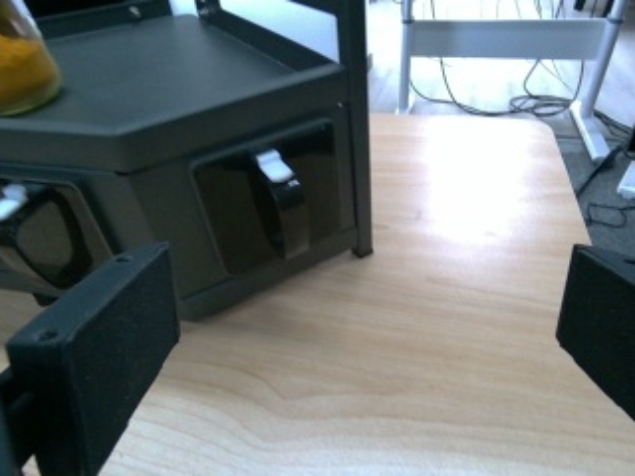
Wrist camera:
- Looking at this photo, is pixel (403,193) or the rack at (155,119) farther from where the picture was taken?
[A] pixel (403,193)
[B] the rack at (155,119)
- A
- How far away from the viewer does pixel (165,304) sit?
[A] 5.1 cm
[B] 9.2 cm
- B
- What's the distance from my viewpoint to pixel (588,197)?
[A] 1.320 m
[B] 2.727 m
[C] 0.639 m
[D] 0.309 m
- A
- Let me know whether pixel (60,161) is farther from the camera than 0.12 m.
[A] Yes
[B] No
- A
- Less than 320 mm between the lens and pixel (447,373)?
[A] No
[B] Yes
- B
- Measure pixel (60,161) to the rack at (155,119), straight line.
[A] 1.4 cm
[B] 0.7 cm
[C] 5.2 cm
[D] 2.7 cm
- C
